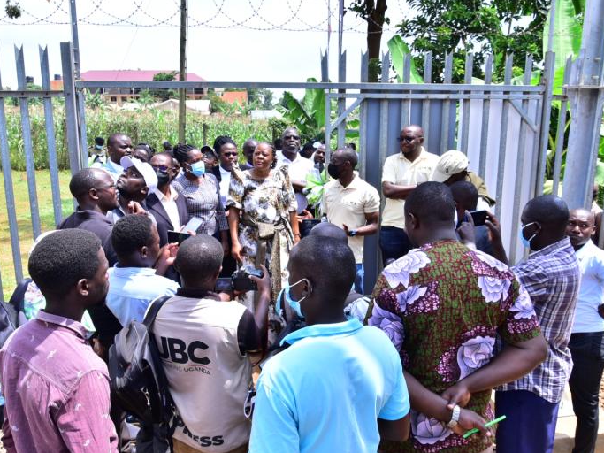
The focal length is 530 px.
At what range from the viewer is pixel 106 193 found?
3.35 metres

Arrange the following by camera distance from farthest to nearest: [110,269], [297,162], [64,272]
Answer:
1. [297,162]
2. [110,269]
3. [64,272]

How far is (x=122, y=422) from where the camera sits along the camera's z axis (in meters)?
3.02

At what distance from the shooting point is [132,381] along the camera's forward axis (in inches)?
85.4

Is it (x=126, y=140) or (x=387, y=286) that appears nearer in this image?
(x=387, y=286)

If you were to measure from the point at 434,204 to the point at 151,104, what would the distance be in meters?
34.4

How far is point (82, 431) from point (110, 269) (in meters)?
1.20

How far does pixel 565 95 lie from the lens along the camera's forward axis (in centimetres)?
507

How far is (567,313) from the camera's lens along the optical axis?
94.5 inches

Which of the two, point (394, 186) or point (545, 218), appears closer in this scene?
point (545, 218)

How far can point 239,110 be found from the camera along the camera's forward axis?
33694 millimetres

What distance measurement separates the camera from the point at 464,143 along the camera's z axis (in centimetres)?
507

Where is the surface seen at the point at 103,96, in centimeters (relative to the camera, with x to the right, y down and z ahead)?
(-1167, -764, 3150)

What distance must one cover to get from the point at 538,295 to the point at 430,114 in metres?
2.99

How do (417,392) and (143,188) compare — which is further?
(143,188)

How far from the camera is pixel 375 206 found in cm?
485

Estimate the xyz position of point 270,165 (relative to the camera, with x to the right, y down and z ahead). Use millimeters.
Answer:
(-291, -555, 4886)

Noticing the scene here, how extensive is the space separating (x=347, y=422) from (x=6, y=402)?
1089 millimetres

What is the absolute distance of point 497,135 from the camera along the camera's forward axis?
17.3ft

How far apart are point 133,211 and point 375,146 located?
2327 mm

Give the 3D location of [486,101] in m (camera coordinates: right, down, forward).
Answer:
(1.78, -1.20, 5.10)

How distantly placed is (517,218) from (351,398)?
14.1ft

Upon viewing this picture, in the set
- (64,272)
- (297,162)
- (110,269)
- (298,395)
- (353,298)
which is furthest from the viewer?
(297,162)
